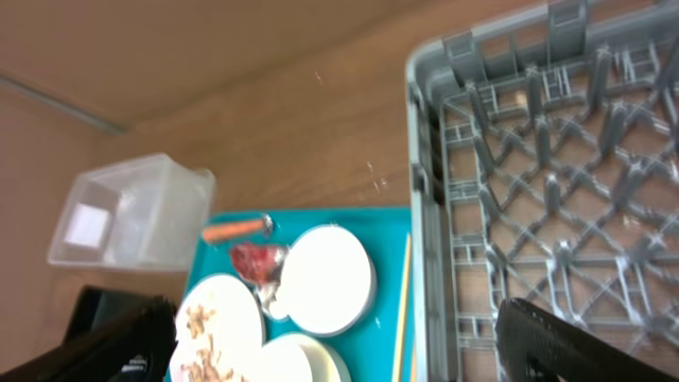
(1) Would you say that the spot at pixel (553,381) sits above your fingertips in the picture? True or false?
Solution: False
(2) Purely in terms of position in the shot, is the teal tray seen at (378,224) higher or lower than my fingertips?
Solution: Higher
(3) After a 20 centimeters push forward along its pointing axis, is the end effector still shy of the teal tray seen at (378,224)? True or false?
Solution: True
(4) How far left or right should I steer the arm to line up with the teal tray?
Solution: Right 5.1 centimeters
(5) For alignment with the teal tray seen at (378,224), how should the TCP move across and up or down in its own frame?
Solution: Right 5.1 centimeters; down 15.1 centimeters
